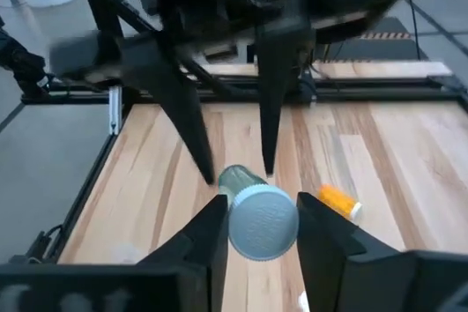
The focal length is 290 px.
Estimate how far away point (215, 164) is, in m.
0.538
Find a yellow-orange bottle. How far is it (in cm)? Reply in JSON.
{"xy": [341, 200], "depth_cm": 44.8}
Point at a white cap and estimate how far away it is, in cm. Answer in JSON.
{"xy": [264, 221], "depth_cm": 9.5}
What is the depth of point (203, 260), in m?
0.062
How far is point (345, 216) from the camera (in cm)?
43.8
